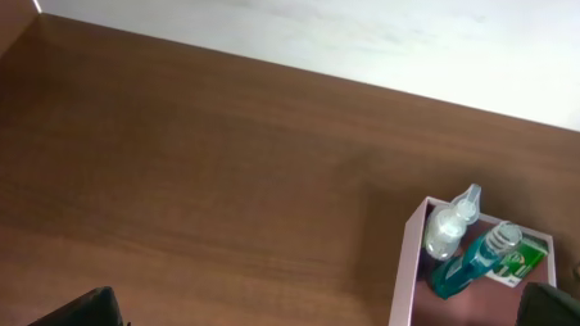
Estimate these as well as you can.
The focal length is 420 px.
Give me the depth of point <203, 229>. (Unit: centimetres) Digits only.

62.7

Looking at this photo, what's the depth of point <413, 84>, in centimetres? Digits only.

79.9

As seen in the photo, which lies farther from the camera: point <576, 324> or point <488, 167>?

point <488, 167>

